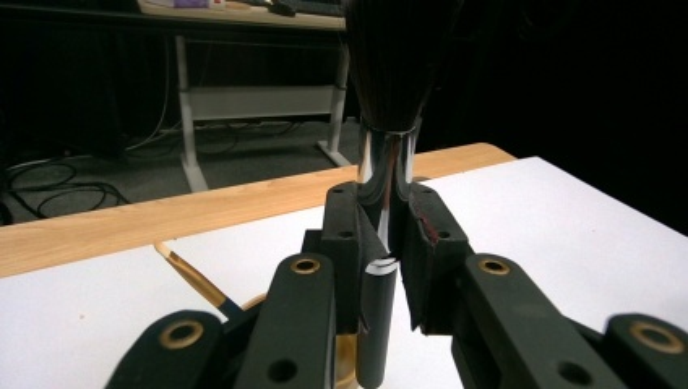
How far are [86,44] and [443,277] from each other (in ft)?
4.986

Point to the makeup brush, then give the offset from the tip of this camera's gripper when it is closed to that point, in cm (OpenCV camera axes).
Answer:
(388, 122), offset (-0.1, -2.1, -4.1)

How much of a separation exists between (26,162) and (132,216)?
1.592 m

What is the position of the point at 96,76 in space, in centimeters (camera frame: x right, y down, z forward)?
(-87.5, -41.7, 123.5)

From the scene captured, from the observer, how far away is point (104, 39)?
4.188ft

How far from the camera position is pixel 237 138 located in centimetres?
201.5

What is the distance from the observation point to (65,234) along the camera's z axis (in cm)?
33.6

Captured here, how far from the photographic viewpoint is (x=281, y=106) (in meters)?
1.734

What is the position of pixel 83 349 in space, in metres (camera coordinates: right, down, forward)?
(-0.174, 0.104, 0.233)

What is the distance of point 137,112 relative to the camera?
1.573 m

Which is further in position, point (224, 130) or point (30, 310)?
point (224, 130)

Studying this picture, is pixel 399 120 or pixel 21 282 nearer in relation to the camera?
pixel 399 120

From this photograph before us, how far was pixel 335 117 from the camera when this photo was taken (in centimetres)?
184.0

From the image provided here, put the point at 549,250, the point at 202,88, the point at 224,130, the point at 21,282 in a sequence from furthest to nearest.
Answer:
the point at 224,130, the point at 202,88, the point at 549,250, the point at 21,282

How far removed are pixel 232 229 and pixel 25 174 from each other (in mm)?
1670

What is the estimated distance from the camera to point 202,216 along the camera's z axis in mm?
387

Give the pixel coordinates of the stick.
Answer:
[195,281]

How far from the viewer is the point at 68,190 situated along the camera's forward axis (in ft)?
4.708

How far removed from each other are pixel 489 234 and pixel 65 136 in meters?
1.623
